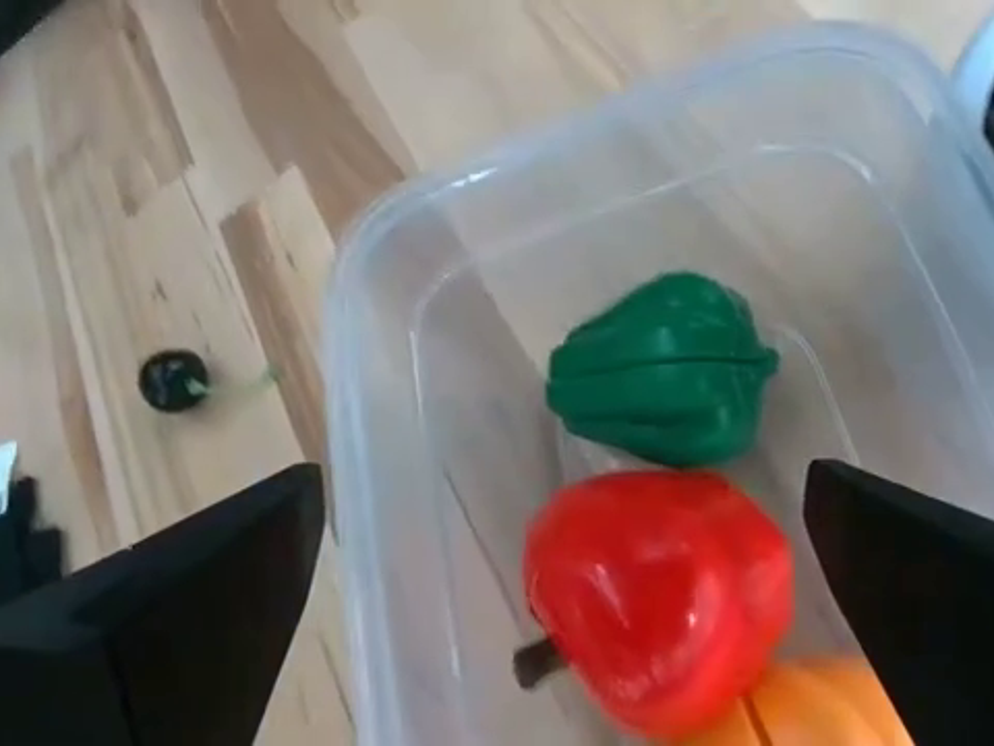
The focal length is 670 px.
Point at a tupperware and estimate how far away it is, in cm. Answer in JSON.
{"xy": [783, 173], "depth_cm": 20.0}
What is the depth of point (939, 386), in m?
0.171
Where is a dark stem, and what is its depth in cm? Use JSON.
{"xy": [541, 662], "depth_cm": 18.9}
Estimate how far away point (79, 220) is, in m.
0.322
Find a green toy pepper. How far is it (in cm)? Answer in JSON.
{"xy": [659, 369], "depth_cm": 15.3}
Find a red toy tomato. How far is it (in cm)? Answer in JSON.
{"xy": [655, 550], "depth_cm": 13.4}
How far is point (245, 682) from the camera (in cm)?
8.2
